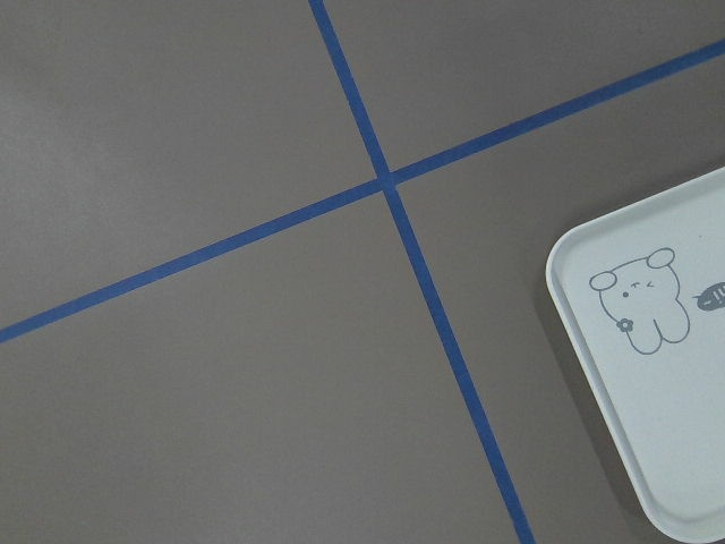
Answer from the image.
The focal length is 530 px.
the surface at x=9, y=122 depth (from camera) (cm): 41.2
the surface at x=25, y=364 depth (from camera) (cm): 40.0
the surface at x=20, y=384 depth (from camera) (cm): 39.9
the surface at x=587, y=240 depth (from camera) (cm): 36.1
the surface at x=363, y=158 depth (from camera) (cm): 38.3
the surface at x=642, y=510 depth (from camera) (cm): 35.1
